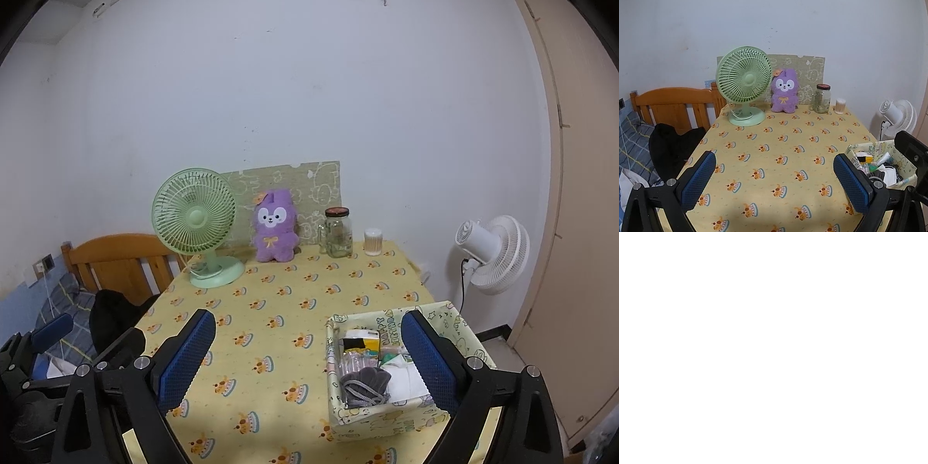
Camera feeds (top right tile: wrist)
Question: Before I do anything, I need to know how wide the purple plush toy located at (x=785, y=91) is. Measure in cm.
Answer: 13.0 centimeters

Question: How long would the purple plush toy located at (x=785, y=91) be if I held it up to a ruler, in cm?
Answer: 22.6 centimeters

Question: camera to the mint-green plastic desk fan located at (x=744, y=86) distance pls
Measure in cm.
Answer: 48.3 centimeters

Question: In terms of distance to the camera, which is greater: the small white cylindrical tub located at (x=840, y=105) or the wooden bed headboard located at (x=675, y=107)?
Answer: the wooden bed headboard

